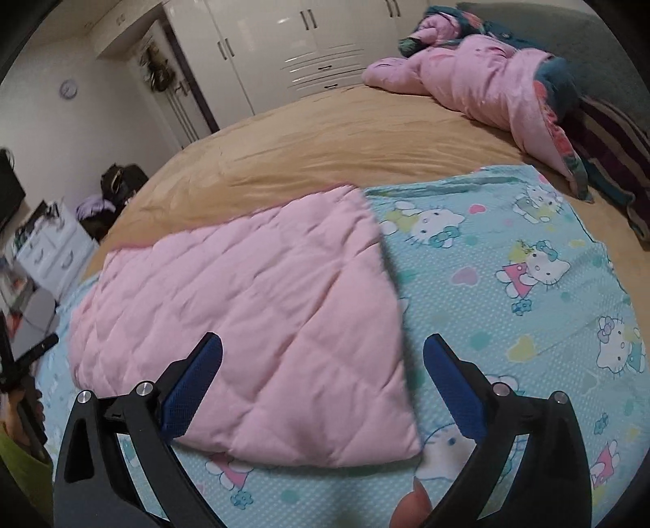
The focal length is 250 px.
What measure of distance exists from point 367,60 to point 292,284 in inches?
97.41

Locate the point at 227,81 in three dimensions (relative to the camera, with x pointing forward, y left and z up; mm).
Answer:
(1733, 897, 1749)

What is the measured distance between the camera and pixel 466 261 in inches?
10.63

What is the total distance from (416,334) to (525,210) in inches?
10.87

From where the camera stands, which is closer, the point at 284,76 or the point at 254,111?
the point at 284,76

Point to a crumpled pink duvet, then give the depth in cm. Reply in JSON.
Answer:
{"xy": [479, 81], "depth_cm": 39.0}

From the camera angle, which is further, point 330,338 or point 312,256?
point 312,256

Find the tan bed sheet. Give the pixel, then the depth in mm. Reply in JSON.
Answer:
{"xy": [325, 138], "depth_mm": 661}

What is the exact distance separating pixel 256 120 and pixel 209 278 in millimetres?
1264

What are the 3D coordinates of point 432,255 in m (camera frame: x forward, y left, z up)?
(0.293, -0.138, 0.015)

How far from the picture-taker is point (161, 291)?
0.809 ft

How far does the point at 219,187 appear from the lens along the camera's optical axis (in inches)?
24.17

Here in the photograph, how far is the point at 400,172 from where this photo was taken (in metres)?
0.435

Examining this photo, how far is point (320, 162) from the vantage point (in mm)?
541

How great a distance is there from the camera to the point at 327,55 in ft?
5.397

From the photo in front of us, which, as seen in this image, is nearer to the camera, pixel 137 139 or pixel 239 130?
pixel 239 130

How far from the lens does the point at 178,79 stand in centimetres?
172.4

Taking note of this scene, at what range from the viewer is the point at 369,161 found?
0.491m

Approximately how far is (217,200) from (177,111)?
273.0cm
